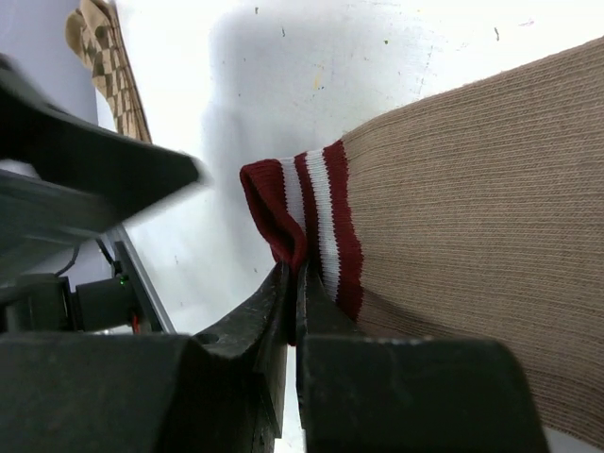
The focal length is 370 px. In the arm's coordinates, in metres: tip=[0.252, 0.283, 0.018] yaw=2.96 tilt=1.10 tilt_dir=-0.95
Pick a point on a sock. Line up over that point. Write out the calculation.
Sock: pixel (449, 219)
Where the gripper would land: (313, 266)
Offset right in the picture ≈ 0.062 m
Offset up in the picture ≈ 0.031 m
Picture right, in the arm's axes = (cos(yaw), sin(yaw)) = (cos(2.96), sin(2.96)) = (-0.984, 0.181)
Picture up, in the arm's axes = (-sin(yaw), cos(yaw)) = (-0.181, -0.984)
Move = offset right × picture right + offset up × picture up = 0.062 × (-0.984, 0.181) + 0.031 × (-0.181, -0.984) = (-0.067, -0.019) m
Goal = tip + move = (0.252, 0.283) + (-0.067, -0.019) = (0.185, 0.264) m
Length of the move = √((-0.067)² + (-0.019)²) = 0.070 m
Lined up before moving (within 0.02 m)? 0.070 ≥ 0.02, so no
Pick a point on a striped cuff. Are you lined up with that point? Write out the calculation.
Striped cuff: pixel (296, 195)
Where the gripper would land: (313, 266)
Offset right in the picture ≈ -0.001 m
Offset up in the picture ≈ 0.030 m
Picture right, in the arm's axes = (cos(yaw), sin(yaw)) = (cos(2.96), sin(2.96)) = (-0.984, 0.181)
Picture up, in the arm's axes = (-sin(yaw), cos(yaw)) = (-0.181, -0.984)
Move = offset right × picture right + offset up × picture up = -0.001 × (-0.984, 0.181) + 0.030 × (-0.181, -0.984) = (-0.004, -0.030) m
Goal = tip + move = (0.252, 0.283) + (-0.004, -0.030) = (0.248, 0.253) m
Length of the move = √((-0.004)² + (-0.030)²) = 0.030 m
Lined up (within 0.02 m)? 0.030 ≥ 0.02, so no
